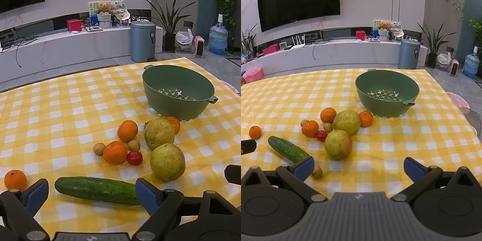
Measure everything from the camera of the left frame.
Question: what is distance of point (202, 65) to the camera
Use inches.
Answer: About 72.0 in.

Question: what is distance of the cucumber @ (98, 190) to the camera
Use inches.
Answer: About 10.7 in.

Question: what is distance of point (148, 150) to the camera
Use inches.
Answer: About 14.9 in.

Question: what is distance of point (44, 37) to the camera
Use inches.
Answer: About 64.5 in.

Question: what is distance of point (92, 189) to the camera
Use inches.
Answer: About 10.7 in.

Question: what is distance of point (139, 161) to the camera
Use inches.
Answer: About 13.5 in.

